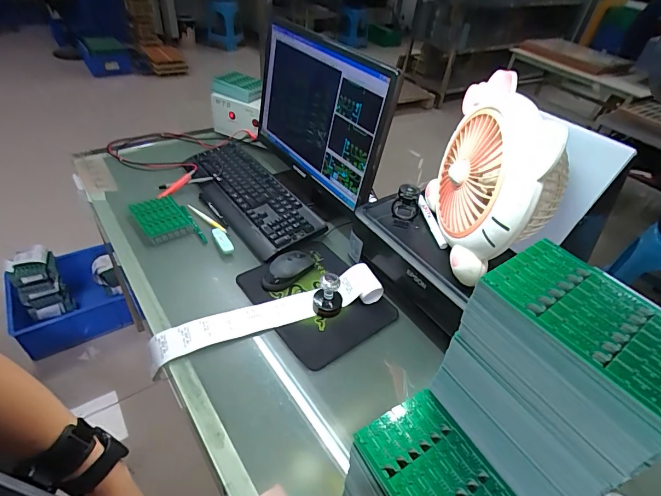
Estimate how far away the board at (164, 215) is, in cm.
81.8
